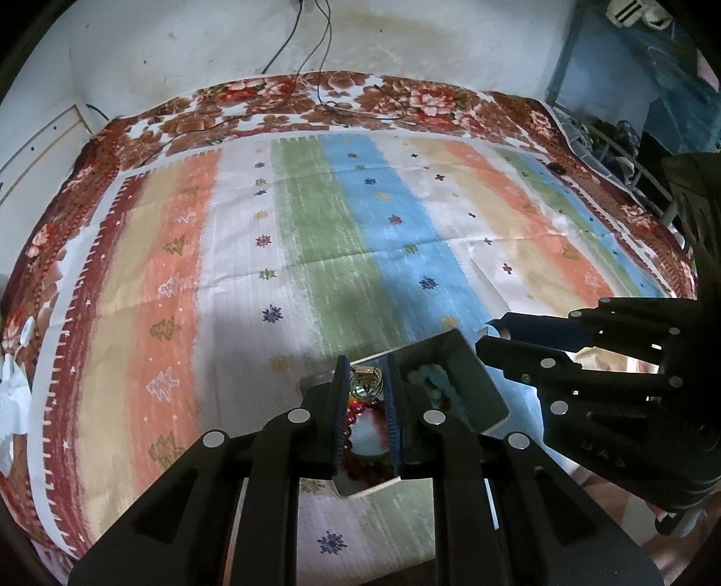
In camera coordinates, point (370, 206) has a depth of 41.5 cm.
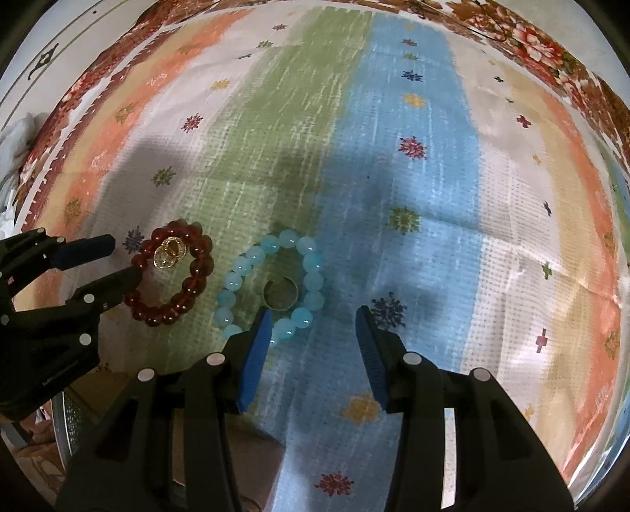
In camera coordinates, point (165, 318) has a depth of 13.1 cm.
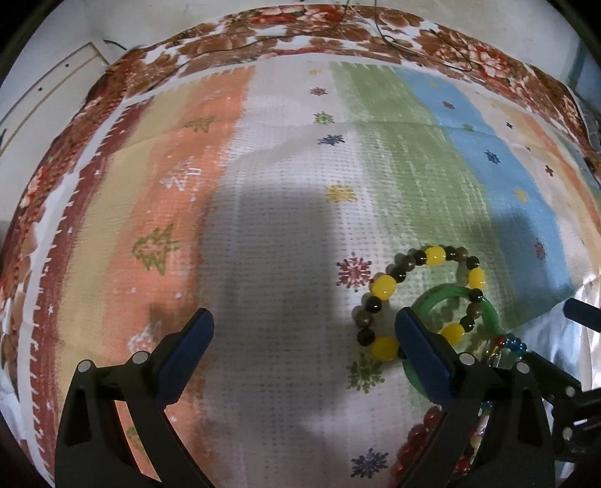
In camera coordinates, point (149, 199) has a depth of 16.4 cm.
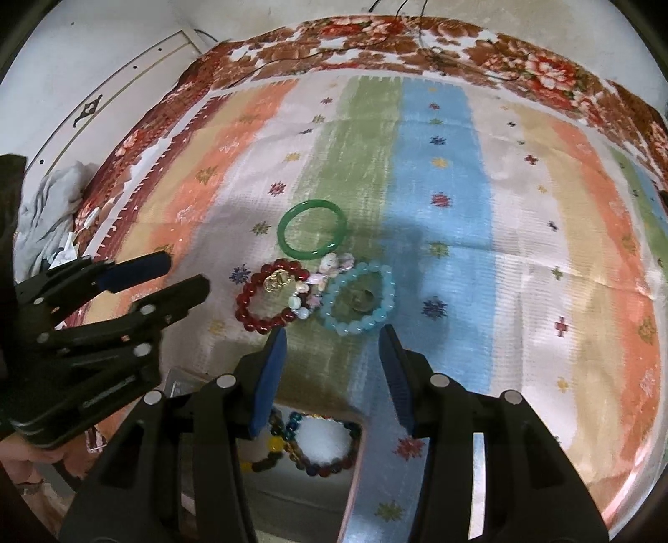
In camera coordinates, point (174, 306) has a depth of 11.3 cm.
